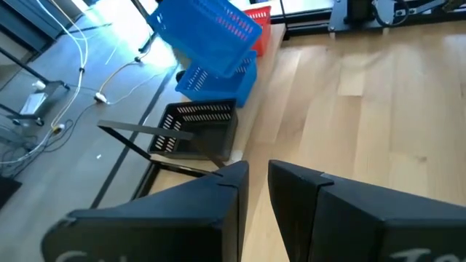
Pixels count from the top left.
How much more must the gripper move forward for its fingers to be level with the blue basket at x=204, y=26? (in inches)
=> 13.8 inches
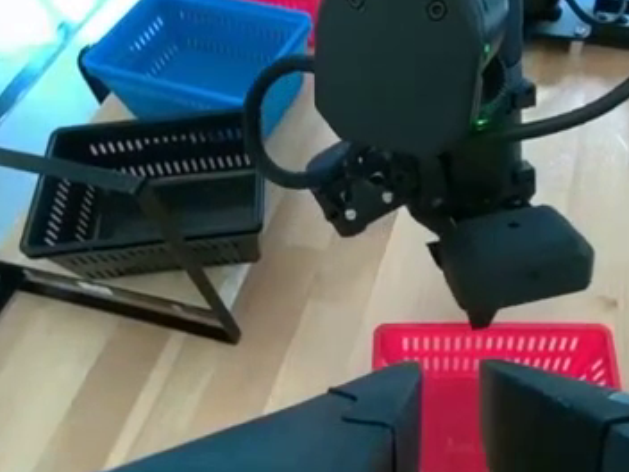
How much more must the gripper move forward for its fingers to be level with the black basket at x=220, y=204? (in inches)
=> 14.3 inches
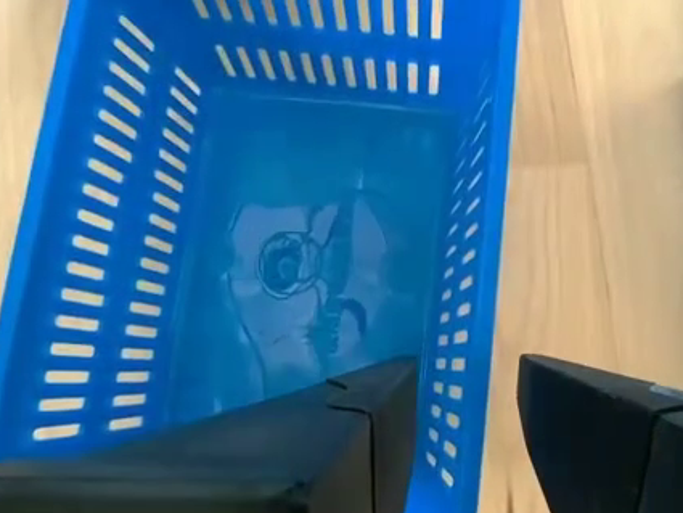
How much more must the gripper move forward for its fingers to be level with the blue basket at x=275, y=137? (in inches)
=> 3.8 inches
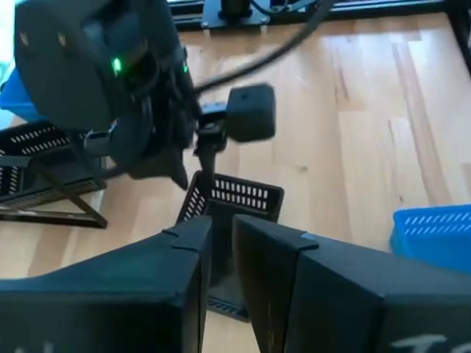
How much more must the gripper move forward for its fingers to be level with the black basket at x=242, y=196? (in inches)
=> 10.7 inches
